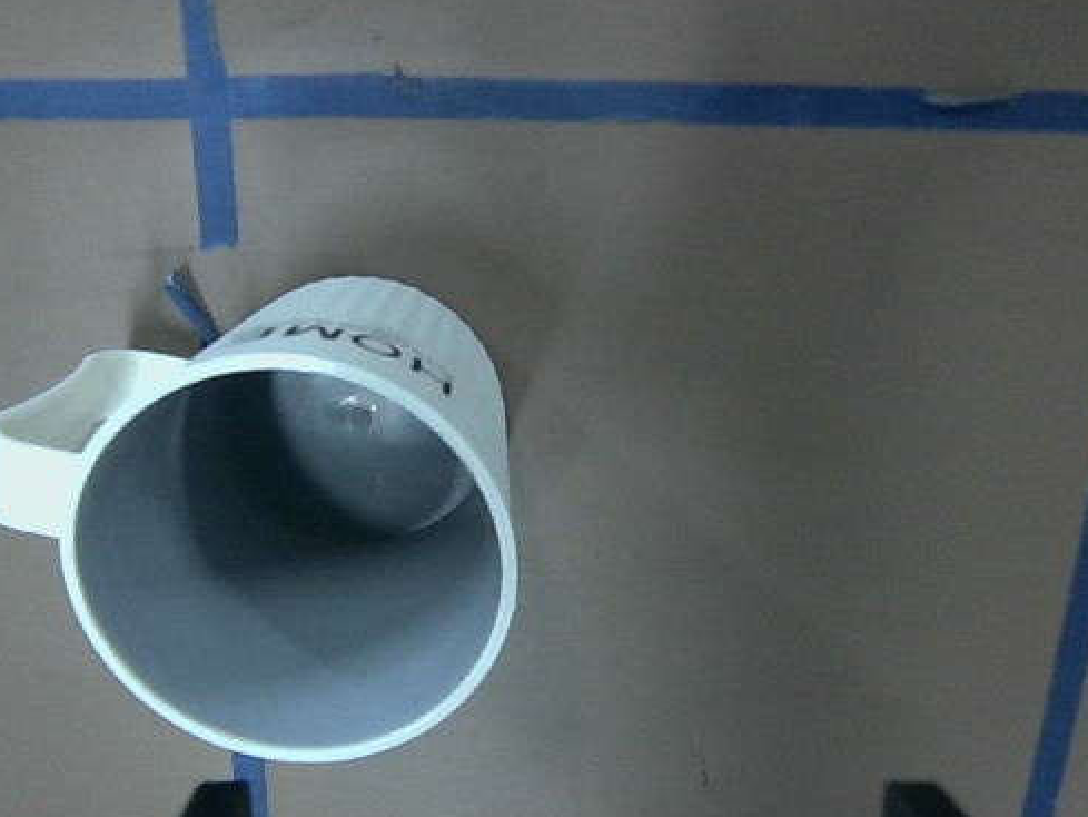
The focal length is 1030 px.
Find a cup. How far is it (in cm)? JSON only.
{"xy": [299, 544], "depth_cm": 28.2}
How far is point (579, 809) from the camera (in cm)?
32.0
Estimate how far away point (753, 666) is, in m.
0.301
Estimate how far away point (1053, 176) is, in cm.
25.5
